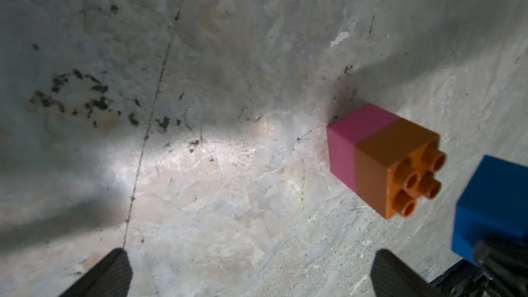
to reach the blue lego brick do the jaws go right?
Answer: Yes
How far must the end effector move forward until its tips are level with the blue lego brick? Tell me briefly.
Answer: Still 0.018 meters.
